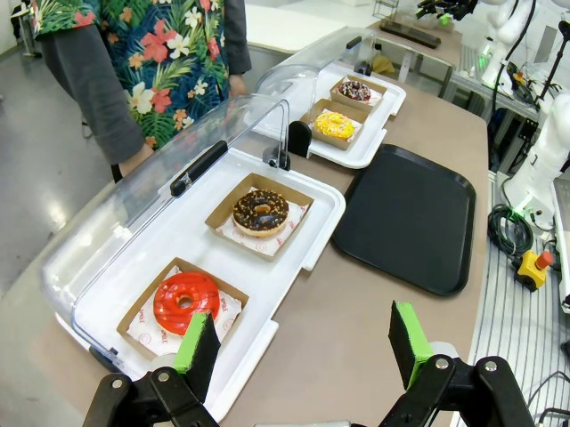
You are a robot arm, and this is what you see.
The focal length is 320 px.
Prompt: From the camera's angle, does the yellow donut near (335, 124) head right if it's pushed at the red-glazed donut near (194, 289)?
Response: no

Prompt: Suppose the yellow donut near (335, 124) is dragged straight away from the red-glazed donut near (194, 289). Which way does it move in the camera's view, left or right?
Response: right

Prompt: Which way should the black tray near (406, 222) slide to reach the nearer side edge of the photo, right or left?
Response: right

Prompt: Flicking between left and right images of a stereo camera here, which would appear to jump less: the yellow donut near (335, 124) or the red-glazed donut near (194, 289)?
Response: the yellow donut

